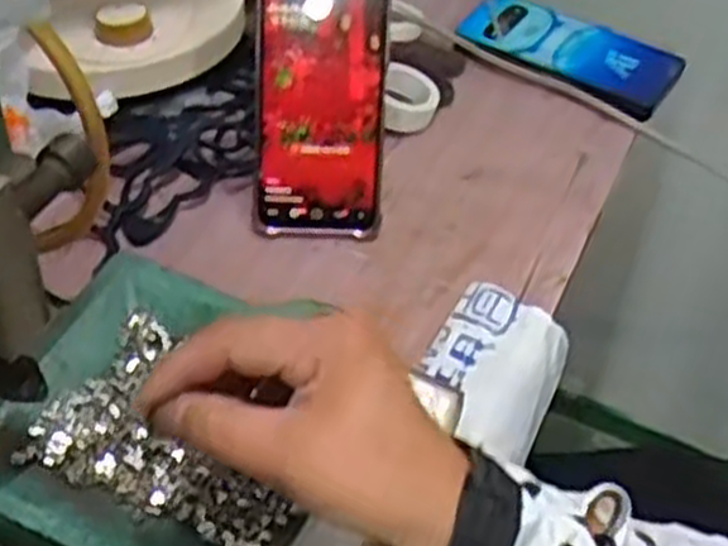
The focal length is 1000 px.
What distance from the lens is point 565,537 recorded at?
0.34m

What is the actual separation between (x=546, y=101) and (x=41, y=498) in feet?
1.55

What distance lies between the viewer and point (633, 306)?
122.3cm

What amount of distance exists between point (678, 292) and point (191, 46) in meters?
0.71

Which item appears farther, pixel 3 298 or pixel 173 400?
pixel 173 400

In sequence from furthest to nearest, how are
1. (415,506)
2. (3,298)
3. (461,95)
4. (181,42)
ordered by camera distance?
(461,95)
(181,42)
(415,506)
(3,298)

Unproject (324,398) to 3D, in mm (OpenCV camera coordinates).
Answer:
(-13, 42, 335)

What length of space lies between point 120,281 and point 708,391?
96.7cm

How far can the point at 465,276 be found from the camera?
0.62m

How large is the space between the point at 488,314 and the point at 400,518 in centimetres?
27.3

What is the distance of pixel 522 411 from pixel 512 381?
0.02m

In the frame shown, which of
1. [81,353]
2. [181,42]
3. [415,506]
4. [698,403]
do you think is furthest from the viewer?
[698,403]

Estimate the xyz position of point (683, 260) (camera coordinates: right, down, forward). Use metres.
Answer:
(0.348, -0.014, 1.129)

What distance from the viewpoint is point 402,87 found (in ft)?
2.34

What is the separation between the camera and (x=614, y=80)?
29.18 inches

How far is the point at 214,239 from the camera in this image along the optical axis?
62.6 centimetres

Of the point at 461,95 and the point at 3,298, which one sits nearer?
the point at 3,298

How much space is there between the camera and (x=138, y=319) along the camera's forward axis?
1.611 ft

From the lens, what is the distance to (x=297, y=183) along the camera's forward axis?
61.8 cm

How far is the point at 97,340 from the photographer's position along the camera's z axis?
485 millimetres

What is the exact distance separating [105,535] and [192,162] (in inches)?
12.05

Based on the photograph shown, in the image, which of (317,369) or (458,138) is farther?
(458,138)

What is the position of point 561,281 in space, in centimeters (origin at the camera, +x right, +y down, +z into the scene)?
(11.9, 0.5, 62.1)
